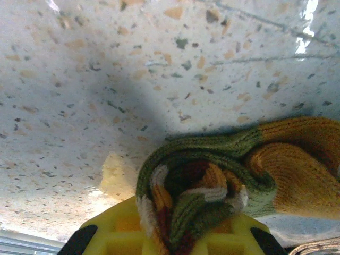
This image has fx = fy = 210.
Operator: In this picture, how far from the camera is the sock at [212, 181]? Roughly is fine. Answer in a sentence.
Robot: The sock at [212, 181] has a depth from the camera of 0.07 m.
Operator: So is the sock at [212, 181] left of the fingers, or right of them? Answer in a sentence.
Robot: Aligning the TCP with the sock at [212, 181] requires a shift to the right.
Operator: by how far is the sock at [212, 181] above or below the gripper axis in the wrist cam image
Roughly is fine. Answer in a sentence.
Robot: From the hand camera's perspective, the sock at [212, 181] is offset from the gripper centerline by 0.02 m up.
